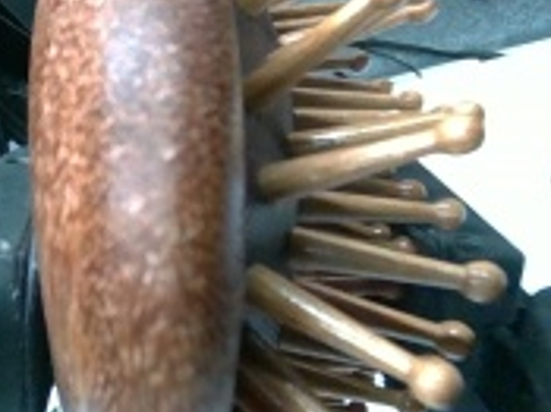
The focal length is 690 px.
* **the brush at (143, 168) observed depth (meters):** 0.055
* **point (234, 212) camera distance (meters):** 0.058
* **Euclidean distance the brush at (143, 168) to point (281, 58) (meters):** 0.026
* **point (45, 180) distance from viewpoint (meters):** 0.059
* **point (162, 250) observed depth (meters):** 0.054
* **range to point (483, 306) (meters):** 0.082
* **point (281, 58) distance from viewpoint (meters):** 0.074
